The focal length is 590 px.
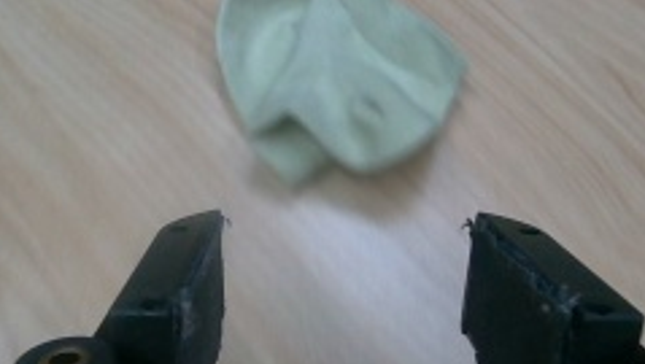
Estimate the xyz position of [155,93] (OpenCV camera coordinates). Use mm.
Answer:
(-64, -33, 223)

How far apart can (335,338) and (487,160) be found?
0.085m

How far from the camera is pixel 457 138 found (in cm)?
21.6

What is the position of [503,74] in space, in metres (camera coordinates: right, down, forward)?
(0.069, -0.041, 0.234)

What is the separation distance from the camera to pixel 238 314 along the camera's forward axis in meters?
0.176

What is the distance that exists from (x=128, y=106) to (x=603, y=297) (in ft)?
0.609

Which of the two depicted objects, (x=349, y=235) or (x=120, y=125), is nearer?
(x=349, y=235)

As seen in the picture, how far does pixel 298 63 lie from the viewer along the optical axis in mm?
214

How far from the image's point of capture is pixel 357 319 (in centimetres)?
17.7

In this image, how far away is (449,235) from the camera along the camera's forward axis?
0.194m

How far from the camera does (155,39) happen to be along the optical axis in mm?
238

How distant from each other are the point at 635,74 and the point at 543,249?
17.8cm

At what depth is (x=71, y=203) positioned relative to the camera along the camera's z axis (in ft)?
0.640

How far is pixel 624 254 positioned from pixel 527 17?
10.9cm

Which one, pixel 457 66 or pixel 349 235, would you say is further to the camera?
pixel 457 66

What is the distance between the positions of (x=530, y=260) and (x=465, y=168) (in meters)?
0.126

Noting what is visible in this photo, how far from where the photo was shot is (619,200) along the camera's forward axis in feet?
0.670

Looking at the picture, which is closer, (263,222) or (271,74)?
(263,222)

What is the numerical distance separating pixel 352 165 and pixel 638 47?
0.135 metres

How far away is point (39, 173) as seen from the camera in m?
0.201

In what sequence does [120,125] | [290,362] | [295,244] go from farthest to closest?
[120,125], [295,244], [290,362]

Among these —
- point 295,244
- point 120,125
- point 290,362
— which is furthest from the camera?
point 120,125

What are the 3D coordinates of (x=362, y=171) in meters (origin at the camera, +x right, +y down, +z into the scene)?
(0.013, -0.003, 0.198)
